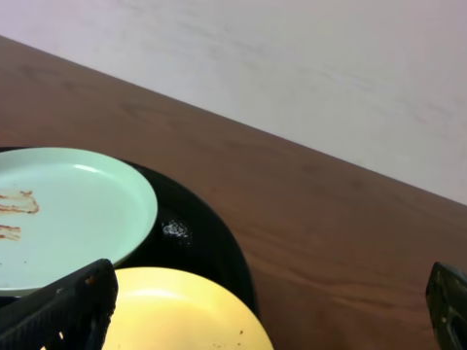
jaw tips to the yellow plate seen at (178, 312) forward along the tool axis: 105mm
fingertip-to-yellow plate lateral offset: 70mm left
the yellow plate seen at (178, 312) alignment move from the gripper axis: 70mm left; 128mm down
